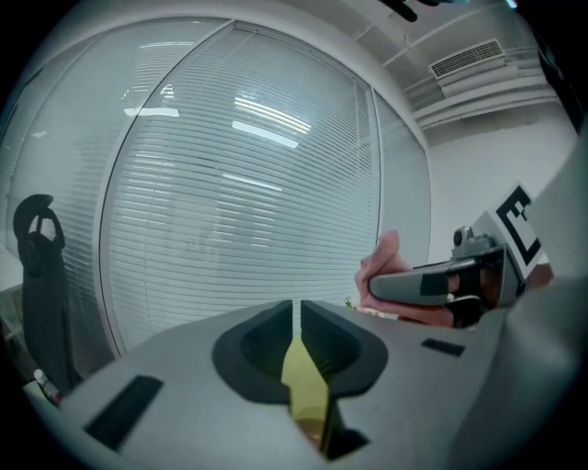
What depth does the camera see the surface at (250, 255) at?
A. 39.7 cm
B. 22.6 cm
A

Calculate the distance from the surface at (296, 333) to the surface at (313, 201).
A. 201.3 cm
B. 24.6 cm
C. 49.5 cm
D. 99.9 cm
C

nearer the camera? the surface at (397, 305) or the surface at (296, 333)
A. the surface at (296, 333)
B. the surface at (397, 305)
B

